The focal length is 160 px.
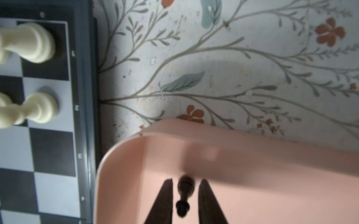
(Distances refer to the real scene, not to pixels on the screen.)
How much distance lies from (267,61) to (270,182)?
0.242 feet

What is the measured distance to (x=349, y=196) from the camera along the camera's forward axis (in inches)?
3.96

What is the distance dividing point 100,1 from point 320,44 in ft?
0.426

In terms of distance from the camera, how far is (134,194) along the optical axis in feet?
0.365

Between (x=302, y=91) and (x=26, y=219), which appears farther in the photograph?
(x=26, y=219)

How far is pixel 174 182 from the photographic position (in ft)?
0.372

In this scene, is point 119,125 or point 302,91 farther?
point 119,125

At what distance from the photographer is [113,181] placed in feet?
0.271

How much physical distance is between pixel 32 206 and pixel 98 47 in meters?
0.105

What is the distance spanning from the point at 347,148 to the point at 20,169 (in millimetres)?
203

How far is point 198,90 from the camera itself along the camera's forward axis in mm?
98

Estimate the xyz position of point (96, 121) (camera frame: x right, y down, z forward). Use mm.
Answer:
(-46, 4, 89)

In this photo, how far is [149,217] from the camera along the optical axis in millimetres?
69

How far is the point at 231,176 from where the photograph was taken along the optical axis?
107 mm

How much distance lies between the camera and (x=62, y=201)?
4.18 inches

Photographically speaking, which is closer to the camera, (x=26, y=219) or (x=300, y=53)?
(x=300, y=53)

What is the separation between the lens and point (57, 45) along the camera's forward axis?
8.1 centimetres

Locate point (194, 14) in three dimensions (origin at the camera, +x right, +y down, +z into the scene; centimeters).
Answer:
(0.9, -5.3, 8.7)

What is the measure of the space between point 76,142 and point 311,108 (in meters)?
0.140

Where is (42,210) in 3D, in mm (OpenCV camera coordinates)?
(-88, 59, 110)
